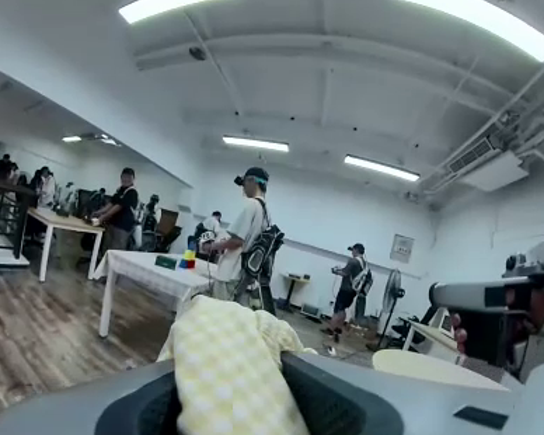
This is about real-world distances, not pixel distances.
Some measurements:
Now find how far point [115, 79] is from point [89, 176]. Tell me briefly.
The 3D distance between point [89, 176] and point [115, 79] comes to 4.99 m.
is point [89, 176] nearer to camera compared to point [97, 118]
No
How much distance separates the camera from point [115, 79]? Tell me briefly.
From the lens, point [115, 79] is about 2.97 m away.
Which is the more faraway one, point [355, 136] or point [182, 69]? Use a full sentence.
As for point [355, 136] and point [182, 69], the farther away is point [355, 136].
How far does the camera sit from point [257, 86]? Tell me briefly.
Measured from the camera, point [257, 86] is 3.80 m away.
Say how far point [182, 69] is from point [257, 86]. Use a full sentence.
Taking depth into account, point [182, 69] and point [257, 86] are 1.45 m apart.
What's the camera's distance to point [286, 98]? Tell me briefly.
Point [286, 98] appears at a camera distance of 3.96 m.
